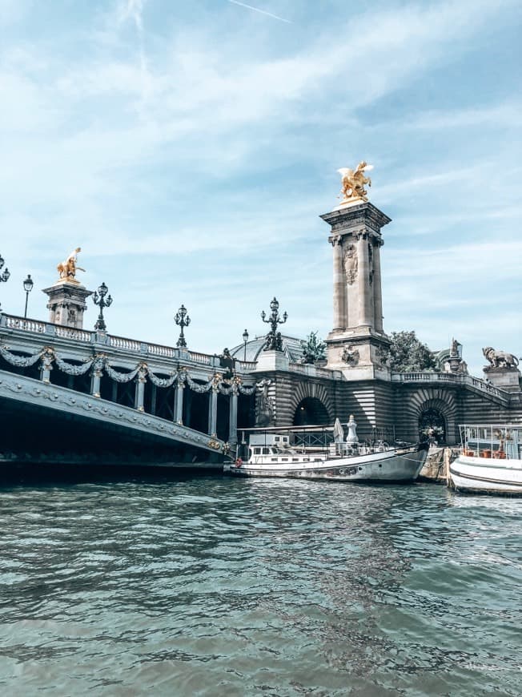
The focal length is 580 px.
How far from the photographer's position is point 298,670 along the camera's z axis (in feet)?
26.5

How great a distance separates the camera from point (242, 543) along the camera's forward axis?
16.3 meters

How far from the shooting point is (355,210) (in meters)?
57.1

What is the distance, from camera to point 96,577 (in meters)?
12.3

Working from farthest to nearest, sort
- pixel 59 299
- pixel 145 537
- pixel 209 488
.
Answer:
pixel 59 299, pixel 209 488, pixel 145 537

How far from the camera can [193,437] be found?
148 ft

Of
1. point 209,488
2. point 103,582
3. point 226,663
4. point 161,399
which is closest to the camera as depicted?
point 226,663

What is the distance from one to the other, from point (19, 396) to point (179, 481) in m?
11.0

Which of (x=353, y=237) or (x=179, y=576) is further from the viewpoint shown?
(x=353, y=237)

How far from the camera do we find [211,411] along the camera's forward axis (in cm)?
4862

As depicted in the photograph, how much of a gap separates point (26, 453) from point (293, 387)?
73.6 feet

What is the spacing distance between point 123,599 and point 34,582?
2267 millimetres

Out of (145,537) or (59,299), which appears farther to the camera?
(59,299)

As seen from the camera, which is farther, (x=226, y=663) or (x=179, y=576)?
(x=179, y=576)

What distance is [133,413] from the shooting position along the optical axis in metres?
40.8

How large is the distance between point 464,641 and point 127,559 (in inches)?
319

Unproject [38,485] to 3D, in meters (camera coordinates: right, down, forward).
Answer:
(-12.16, 7.47, 31.77)

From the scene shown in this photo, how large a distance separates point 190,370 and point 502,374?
32169 mm

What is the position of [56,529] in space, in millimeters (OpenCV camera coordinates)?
(-6298, 5583, 17875)

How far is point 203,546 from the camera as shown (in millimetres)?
15742

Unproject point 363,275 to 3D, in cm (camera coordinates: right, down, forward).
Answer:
(996, -702, 5622)

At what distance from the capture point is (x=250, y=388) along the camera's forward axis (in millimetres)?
51375

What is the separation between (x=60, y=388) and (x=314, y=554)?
26352 millimetres
